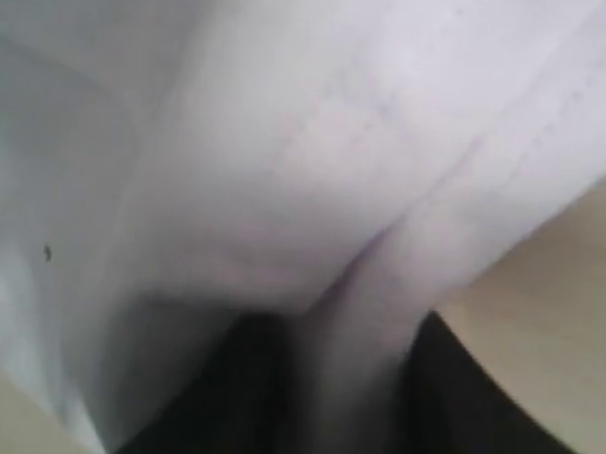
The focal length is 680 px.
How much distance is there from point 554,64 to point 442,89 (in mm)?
17

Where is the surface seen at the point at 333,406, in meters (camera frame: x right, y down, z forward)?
(0.005, 0.029, 0.112)

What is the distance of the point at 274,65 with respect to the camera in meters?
0.11

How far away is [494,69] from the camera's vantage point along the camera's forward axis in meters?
0.10

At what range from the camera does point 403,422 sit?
11.1 centimetres

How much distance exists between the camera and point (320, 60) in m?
0.11

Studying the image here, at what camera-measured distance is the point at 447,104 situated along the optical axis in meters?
0.11

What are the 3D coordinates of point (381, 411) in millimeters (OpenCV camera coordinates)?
(13, 30, 113)

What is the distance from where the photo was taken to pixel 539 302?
0.386 feet

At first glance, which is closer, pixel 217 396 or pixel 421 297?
pixel 217 396

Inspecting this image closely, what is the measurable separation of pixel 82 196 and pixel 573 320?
0.12 meters

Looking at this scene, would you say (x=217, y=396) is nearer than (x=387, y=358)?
Yes

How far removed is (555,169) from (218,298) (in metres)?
0.06

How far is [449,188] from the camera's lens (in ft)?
0.36

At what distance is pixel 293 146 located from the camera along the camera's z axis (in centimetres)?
11.2

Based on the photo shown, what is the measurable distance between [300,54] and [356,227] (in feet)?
0.10

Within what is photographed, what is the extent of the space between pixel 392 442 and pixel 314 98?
59 millimetres

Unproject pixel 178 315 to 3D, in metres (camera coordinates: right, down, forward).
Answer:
(-0.022, 0.015, 0.123)

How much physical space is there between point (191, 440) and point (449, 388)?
1.31 inches

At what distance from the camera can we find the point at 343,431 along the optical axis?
113 mm

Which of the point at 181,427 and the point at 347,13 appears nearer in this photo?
the point at 181,427
